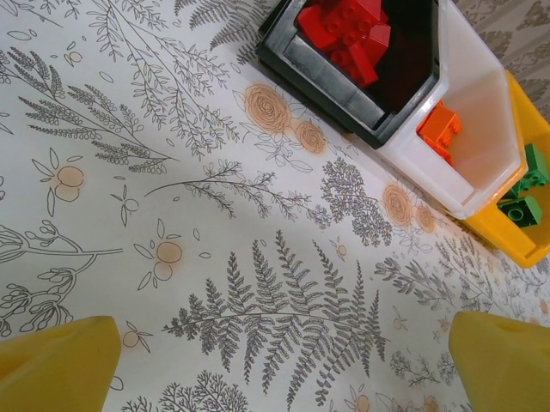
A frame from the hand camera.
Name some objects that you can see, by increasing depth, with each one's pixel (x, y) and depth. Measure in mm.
- red toy brick: [309, 18], 246 mm
- black plastic bin: [408, 71], 265 mm
- red toy brick: [369, 76], 274 mm
- red toy brick: [377, 42], 278 mm
- orange toy brick: [440, 127], 320 mm
- orange toy brick: [440, 150], 332 mm
- green toy brick: [525, 212], 339 mm
- yellow plastic bin: [526, 247], 346 mm
- green toy brick: [515, 192], 355 mm
- white plastic bin: [473, 83], 371 mm

